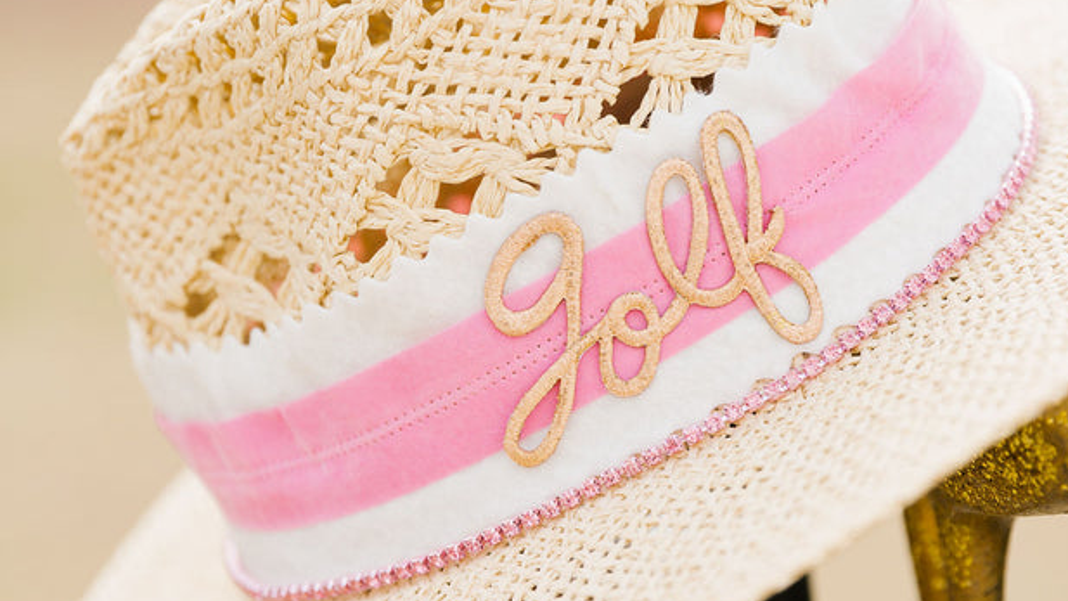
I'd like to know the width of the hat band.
I'd put it at 58 mm.
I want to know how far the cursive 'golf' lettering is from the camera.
It's 431 mm away.
